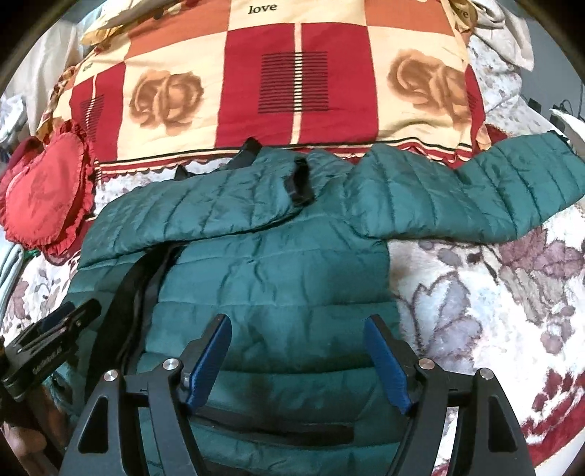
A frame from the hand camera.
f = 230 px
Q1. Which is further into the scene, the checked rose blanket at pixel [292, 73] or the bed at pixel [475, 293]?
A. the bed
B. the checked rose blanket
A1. B

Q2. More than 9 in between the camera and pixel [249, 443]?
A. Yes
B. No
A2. B

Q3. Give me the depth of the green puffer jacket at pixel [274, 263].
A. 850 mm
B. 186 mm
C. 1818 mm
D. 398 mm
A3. B

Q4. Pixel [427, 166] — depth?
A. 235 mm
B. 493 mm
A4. A

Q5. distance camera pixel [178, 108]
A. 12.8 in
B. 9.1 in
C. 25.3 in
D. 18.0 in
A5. A

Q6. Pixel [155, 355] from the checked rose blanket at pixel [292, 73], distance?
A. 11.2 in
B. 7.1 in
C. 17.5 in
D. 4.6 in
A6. C

